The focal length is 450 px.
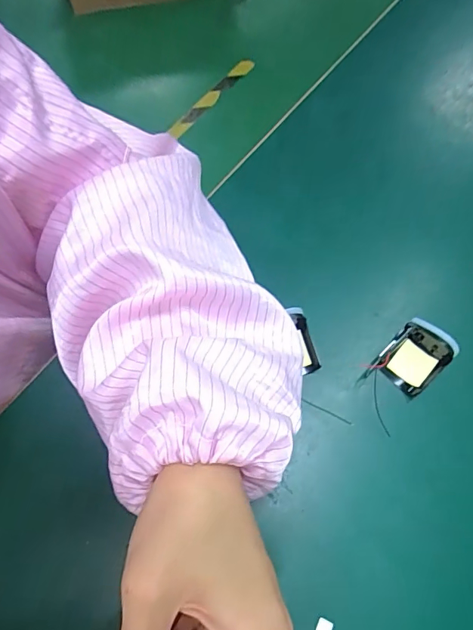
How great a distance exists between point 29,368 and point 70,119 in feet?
0.547

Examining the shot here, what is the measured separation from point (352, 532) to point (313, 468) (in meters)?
0.044

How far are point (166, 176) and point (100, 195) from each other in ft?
0.135

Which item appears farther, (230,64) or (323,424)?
(230,64)

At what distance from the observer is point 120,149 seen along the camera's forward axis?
25.8 centimetres

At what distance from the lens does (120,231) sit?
0.230 meters

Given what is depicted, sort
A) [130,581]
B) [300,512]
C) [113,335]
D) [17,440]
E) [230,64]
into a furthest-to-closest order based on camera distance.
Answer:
[230,64] → [17,440] → [300,512] → [113,335] → [130,581]

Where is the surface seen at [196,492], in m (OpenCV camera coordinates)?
(-0.017, 0.073, 0.184)

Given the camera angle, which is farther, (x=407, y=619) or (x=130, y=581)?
(x=407, y=619)

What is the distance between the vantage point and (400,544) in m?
0.273

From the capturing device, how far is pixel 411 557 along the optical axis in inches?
10.65

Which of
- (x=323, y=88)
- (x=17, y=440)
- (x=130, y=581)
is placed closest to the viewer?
(x=130, y=581)

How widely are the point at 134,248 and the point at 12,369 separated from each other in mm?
131

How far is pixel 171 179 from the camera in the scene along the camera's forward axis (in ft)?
0.875

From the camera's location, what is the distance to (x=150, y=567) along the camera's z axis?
168 millimetres

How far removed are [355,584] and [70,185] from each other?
0.281m

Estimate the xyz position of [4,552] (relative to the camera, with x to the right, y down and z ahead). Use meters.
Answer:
(-0.149, 0.153, 0.290)

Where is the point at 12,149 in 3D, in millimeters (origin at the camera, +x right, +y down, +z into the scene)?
(-106, -78, 219)

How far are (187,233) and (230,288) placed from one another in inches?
1.72

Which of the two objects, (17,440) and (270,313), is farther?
(17,440)

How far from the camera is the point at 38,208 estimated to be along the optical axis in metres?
0.252

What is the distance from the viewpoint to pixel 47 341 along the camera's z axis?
32.4 centimetres

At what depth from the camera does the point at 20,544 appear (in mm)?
294
